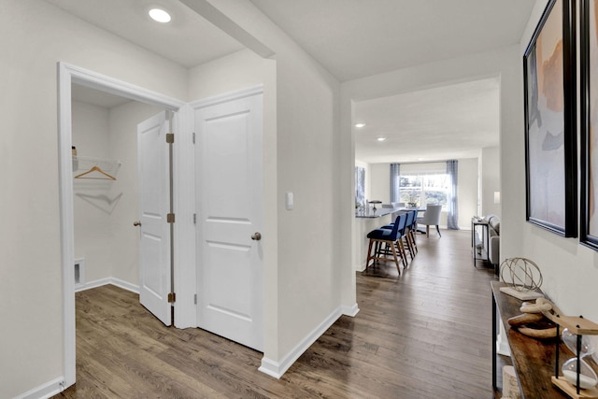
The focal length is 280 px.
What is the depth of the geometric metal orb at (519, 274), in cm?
193.5
